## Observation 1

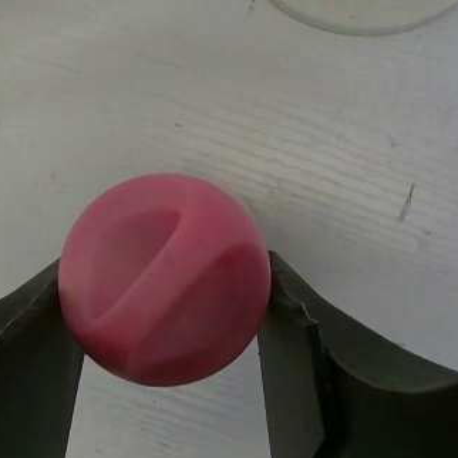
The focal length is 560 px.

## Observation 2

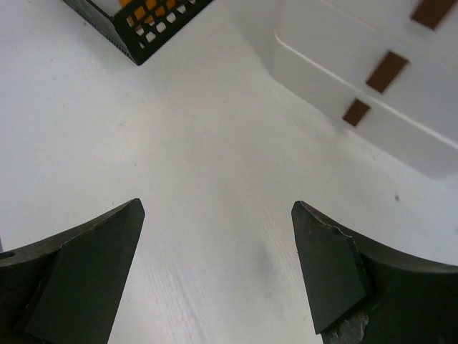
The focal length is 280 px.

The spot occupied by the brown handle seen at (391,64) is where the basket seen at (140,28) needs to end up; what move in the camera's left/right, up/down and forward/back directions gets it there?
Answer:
26.8 centimetres right; 11.1 centimetres down; 14.8 centimetres back.
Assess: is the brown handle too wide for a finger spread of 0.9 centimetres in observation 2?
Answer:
Yes.
